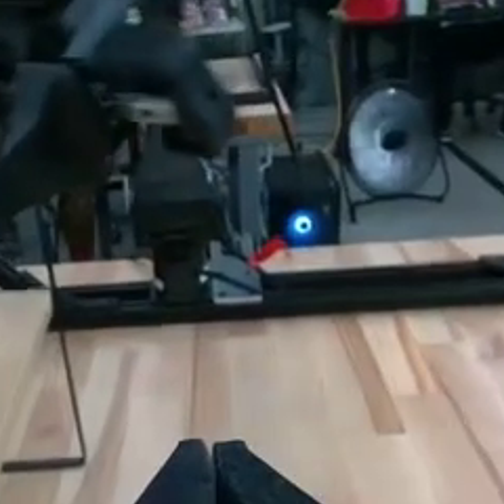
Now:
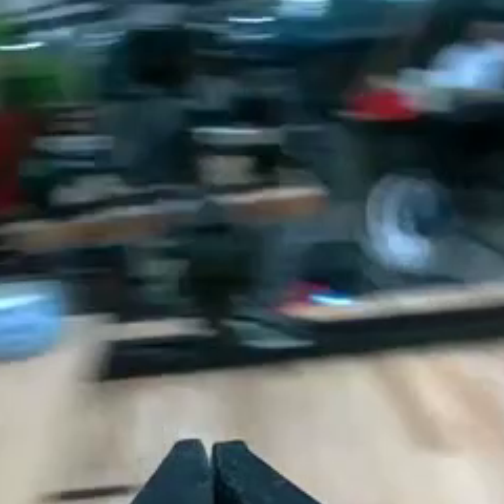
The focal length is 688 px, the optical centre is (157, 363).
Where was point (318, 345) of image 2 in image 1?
[283, 302]
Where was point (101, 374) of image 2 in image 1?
[59, 323]
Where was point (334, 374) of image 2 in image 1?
[295, 333]
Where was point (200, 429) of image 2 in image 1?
[156, 391]
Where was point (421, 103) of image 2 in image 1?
[405, 5]
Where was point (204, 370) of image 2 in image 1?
[164, 322]
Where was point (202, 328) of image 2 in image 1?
[156, 274]
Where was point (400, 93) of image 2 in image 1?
out of view
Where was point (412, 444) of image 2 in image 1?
[364, 417]
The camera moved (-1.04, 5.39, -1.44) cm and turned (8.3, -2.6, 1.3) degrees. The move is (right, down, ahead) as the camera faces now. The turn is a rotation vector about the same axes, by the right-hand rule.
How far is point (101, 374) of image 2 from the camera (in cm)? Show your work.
Match in image 1: (59, 323)
Lens distortion: small
Without the rotation = (59, 323) rotated by (-8.3, 2.6, -1.3) degrees = (91, 425)
Shift in y = 425 − 374 = 51 px
Pixels from centre = 425 − 363 = 62 px
Depth = (focal length × move down − pixels from centre × move ahead) ÷ shift = (688 × 5.39 − 62 × (-1.44)) ÷ 51 = (3708.32 − (-89.28)) ÷ 51 = 3797.6 ÷ 51 = 74.5 cm
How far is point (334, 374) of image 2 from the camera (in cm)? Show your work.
Match in image 1: (295, 333)
Lens distortion: small
Without the rotation = (295, 333) rotated by (-8.3, 2.6, -1.3) degrees = (329, 430)
Shift in y = 430 − 374 = 56 px
Pixels from centre = 430 − 363 = 67 px
Depth = (focal length × move down − pixels from centre × move ahead) ÷ shift = (688 × 5.39 − 67 × (-1.44)) ÷ 56 = (3708.32 − (-96.48)) ÷ 56 = 3804.8 ÷ 56 = 67.9 cm
